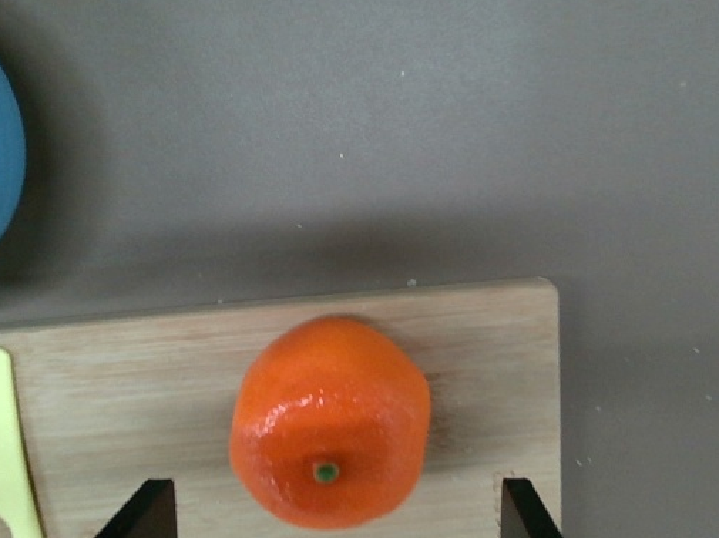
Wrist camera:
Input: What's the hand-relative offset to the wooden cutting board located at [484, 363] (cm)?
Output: 5.7 centimetres to the right, 2.2 centimetres up, 7.2 centimetres forward
